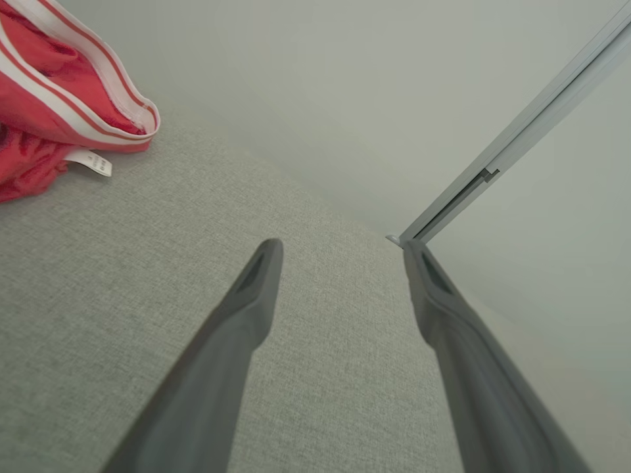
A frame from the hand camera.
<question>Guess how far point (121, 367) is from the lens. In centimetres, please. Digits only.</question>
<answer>17.8</answer>
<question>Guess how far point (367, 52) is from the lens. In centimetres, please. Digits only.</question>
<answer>58.8</answer>
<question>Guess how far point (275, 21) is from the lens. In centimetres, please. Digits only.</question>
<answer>59.8</answer>
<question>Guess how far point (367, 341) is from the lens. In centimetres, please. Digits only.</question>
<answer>27.5</answer>
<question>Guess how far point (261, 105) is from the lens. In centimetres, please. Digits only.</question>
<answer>68.7</answer>
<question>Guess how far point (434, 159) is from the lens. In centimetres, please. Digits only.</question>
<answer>66.1</answer>
